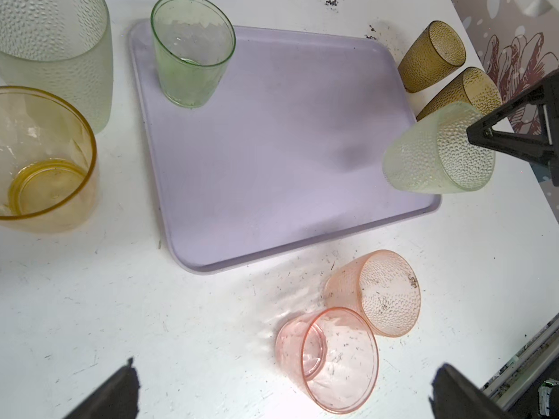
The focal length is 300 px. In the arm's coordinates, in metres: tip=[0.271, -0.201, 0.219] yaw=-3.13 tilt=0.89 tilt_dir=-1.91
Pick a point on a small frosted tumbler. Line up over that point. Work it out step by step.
Small frosted tumbler: pixel (431, 162)
Spot straight below the gripper: (191, 346)
Offset right in the image: about 0.165 m
Offset up in the image: about 0.136 m
Image right, in the arm's axes = (cos(yaw), sin(yaw)) = (cos(-3.13), sin(-3.13)) = (-1.000, -0.012)
Image up, in the arm's axes = (-sin(yaw), cos(yaw)) = (0.012, -1.000)
Move = offset right * image right + offset up * image up = 0.165 * (-1.000, -0.012) + 0.136 * (0.012, -1.000) = (-0.163, -0.138) m
Target = tip + move = (0.271, -0.201) + (-0.163, -0.138) = (0.108, -0.339) m
Distance to move = sqrt((-0.163)^2 + (-0.138)^2) = 0.214 m
Lined up before the move (within 0.02 m)? 0.214 >= 0.02, so no
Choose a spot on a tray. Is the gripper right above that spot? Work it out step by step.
Tray: pixel (266, 162)
Spot straight below the gripper: (191, 346)
Offset right in the image: about 0.067 m
Offset up in the image: about 0.182 m
Image right, in the arm's axes = (cos(yaw), sin(yaw)) = (cos(-3.13), sin(-3.13)) = (-1.000, -0.012)
Image up, in the arm's axes = (-sin(yaw), cos(yaw)) = (0.012, -1.000)
Move = offset right * image right + offset up * image up = 0.067 * (-1.000, -0.012) + 0.182 * (0.012, -1.000) = (-0.065, -0.183) m
Target = tip + move = (0.271, -0.201) + (-0.065, -0.183) = (0.206, -0.384) m
Distance to move = sqrt((-0.065)^2 + (-0.183)^2) = 0.194 m
Lined up (within 0.02 m)? 0.194 >= 0.02, so no
